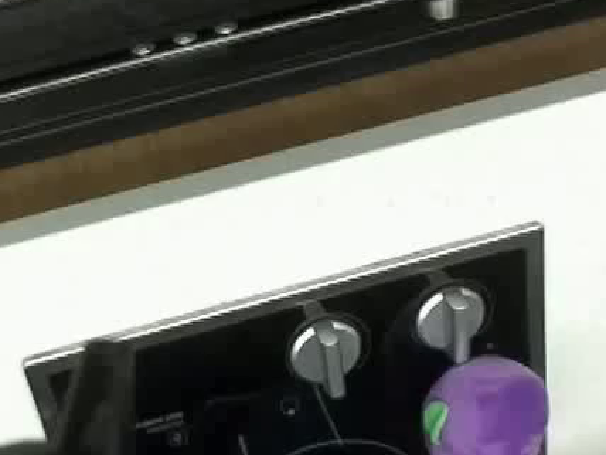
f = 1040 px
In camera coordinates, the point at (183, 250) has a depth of 21.4 inches.
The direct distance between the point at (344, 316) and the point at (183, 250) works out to 4.1 inches.
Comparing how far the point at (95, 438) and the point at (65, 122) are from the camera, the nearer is the point at (95, 438).
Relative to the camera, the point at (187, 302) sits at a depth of 22.0 inches.
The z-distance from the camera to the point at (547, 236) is 23.5 inches.
